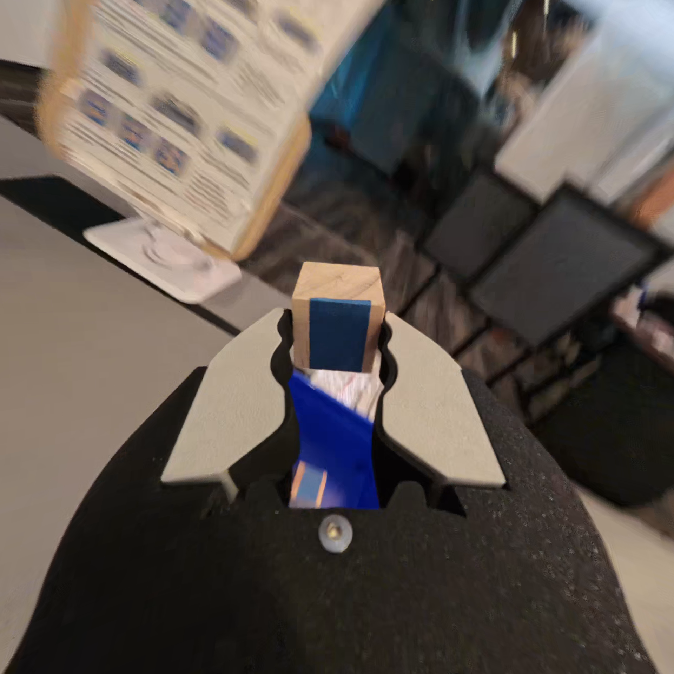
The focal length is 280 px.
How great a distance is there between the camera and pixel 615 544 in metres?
0.606

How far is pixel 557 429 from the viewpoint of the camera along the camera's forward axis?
0.802 m

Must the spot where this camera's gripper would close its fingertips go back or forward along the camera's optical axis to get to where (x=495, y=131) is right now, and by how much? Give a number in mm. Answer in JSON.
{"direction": "forward", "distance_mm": 3335}

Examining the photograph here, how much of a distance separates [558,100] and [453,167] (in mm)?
1975

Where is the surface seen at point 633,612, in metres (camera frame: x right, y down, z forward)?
(0.529, 0.492, 0.505)

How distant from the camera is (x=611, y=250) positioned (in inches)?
21.76

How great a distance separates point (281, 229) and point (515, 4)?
13.139ft

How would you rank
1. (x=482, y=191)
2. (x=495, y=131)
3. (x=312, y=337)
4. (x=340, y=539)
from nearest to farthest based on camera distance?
(x=340, y=539), (x=312, y=337), (x=482, y=191), (x=495, y=131)

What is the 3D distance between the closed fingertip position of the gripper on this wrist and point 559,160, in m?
4.089

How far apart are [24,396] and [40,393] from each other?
0.040 ft

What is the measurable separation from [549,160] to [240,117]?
3.871 metres

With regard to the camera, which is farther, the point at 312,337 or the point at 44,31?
the point at 44,31

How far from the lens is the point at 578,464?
83.2 centimetres

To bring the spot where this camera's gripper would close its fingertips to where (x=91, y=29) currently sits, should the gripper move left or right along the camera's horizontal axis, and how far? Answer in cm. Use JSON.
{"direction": "left", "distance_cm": 30.5}

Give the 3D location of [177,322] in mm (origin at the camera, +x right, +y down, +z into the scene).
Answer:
(-255, -23, 453)

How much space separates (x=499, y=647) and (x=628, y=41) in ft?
14.041

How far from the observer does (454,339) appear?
96.89 inches

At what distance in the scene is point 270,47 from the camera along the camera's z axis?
1.115 feet

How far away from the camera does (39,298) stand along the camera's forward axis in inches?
14.98

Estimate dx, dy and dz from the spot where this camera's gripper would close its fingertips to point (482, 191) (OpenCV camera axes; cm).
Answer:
(41.4, -40.2, 66.1)

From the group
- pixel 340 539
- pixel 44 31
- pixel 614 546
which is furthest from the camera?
pixel 44 31

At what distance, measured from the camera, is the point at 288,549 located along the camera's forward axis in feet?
0.153

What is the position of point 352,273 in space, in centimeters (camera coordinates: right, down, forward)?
(0.8, -3.0, 13.3)

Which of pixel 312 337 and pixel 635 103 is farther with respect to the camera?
pixel 635 103

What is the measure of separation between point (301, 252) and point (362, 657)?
2379 millimetres

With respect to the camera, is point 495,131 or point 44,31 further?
point 495,131

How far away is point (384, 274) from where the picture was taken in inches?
108.32
